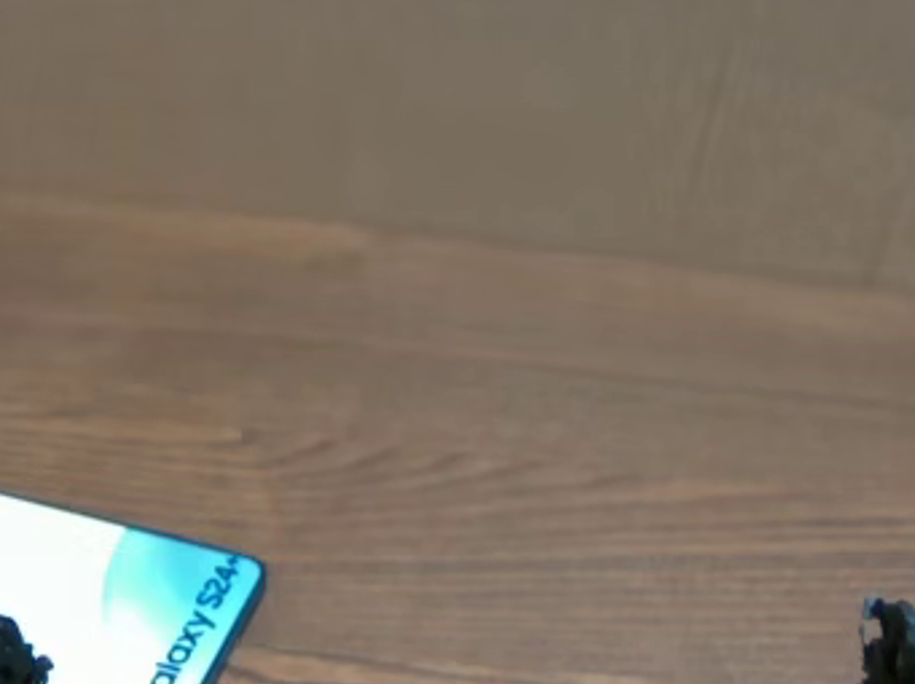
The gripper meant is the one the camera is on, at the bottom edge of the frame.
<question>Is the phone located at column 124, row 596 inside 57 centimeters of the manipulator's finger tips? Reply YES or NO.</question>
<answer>YES</answer>
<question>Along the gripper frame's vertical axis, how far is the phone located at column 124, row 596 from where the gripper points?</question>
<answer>down 13.4 centimeters</answer>
